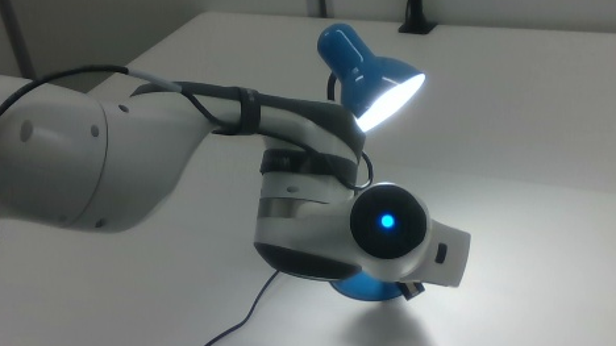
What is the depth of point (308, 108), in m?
0.779
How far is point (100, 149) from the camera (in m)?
0.602
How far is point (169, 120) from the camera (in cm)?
65.9
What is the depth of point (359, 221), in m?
0.727
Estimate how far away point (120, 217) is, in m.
0.632
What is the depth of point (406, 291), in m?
0.982
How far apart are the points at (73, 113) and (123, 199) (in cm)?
7.6
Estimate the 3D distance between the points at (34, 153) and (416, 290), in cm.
54.6
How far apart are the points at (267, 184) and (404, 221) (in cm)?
14.7
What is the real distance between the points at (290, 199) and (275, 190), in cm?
1.9
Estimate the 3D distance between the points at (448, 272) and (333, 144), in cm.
19.9
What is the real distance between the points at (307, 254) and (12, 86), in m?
0.317
